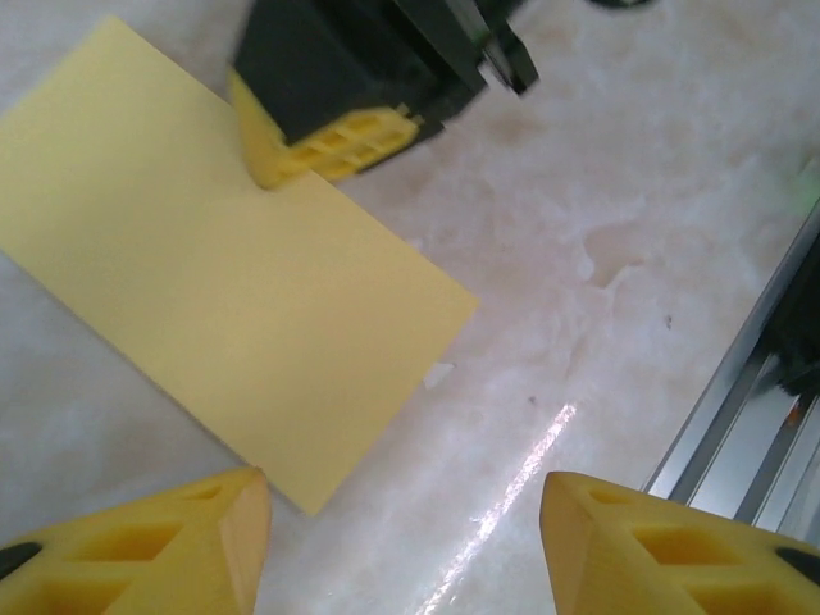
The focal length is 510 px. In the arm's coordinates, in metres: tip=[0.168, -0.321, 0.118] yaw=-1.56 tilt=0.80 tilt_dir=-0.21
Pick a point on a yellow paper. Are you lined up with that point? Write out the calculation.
Yellow paper: pixel (277, 310)
Spot straight below the gripper: (345, 487)
Gap right in the image ~ -0.029 m
Gap up in the image ~ 0.064 m
Image right, in the arm's axes = (cos(yaw), sin(yaw)) = (cos(-1.56), sin(-1.56)) = (0.011, -1.000)
Image up, in the arm's axes = (-sin(yaw), cos(yaw)) = (1.000, 0.011)
Move = gap right * image right + gap up * image up = -0.029 * (0.011, -1.000) + 0.064 * (1.000, 0.011) = (0.064, 0.030) m
Target = tip + move = (0.168, -0.321) + (0.064, 0.030) = (0.232, -0.291) m
Length of the move = sqrt(0.064**2 + 0.030**2) = 0.071 m
Lined up (within 0.02 m)? 0.071 >= 0.02, so no
